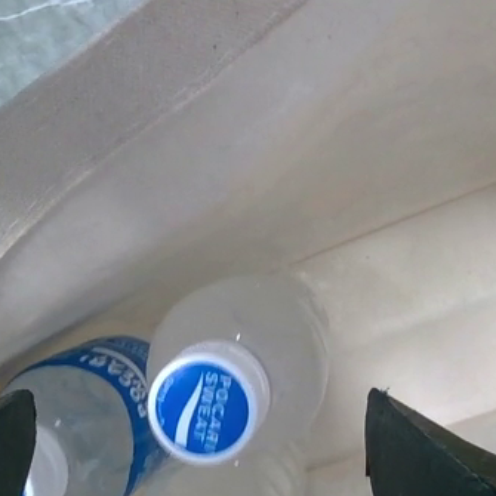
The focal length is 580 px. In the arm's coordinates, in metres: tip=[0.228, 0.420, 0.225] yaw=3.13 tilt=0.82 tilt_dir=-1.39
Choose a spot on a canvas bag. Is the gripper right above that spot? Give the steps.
Canvas bag: at (450, 150)
Where the gripper would land: (197, 403)
Offset right in the picture ≈ 0.082 m
Offset up in the picture ≈ 0.089 m
Picture right, in the arm's axes = (cos(yaw), sin(yaw)) = (cos(3.13), sin(3.13)) = (-1.000, 0.012)
Picture up, in the arm's axes = (-sin(yaw), cos(yaw)) = (-0.012, -1.000)
Move = offset right * picture right + offset up * picture up = 0.082 * (-1.000, 0.012) + 0.089 * (-0.012, -1.000) = (-0.083, -0.088) m
Target = tip + move = (0.228, 0.420) + (-0.083, -0.088) = (0.145, 0.332) m
Distance to move = sqrt((-0.083)^2 + (-0.088)^2) = 0.121 m
Lined up (within 0.02 m)? 0.121 >= 0.02, so no
